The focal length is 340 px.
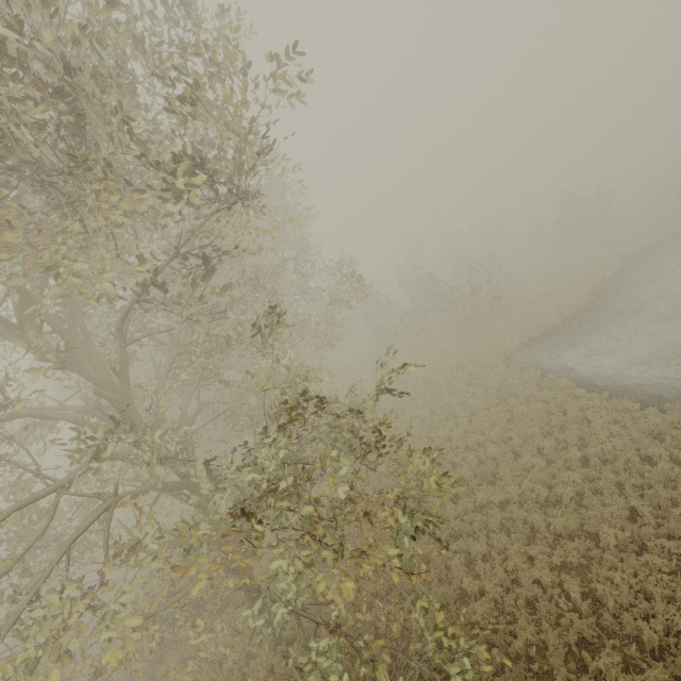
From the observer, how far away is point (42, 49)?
3422 mm

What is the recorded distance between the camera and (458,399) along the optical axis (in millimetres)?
18938

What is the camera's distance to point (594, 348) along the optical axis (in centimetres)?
1925

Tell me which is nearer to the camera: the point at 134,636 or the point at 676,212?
the point at 134,636

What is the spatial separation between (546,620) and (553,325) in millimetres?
18890

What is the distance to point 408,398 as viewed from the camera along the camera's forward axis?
69.8 feet

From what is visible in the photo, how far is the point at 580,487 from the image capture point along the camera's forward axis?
1181 centimetres

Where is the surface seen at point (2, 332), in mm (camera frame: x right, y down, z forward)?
(-7298, -172, 7355)

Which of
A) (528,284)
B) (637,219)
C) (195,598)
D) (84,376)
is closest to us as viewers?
(84,376)

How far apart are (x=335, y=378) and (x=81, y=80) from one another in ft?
81.4

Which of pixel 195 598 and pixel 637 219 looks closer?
pixel 195 598

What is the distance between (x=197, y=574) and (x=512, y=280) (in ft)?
109

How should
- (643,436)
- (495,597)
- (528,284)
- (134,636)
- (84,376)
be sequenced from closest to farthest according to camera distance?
(134,636)
(84,376)
(495,597)
(643,436)
(528,284)

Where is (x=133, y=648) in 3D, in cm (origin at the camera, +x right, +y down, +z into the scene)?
(-290, 432, 477)

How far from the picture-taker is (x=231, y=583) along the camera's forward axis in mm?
5066

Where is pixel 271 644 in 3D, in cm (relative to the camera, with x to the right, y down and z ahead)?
(-223, 986, 1105)

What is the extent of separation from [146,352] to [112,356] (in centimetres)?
804

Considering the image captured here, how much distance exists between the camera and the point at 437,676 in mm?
6602

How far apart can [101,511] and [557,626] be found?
11211mm

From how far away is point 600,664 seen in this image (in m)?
7.52

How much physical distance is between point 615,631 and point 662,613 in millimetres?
1163

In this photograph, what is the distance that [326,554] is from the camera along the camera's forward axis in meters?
4.73

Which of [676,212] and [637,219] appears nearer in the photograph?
[676,212]
